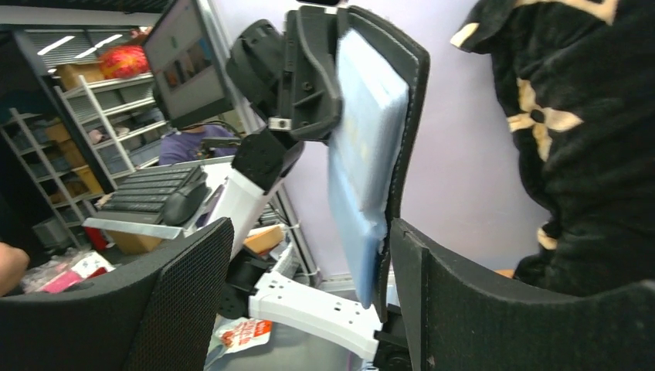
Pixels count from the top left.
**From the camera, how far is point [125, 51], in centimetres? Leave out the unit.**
388.6

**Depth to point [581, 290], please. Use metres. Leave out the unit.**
0.488

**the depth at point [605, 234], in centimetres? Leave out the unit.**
45.7

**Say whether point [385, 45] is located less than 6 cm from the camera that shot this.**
no

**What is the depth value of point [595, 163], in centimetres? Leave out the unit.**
43.0

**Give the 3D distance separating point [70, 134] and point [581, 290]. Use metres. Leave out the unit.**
4.814

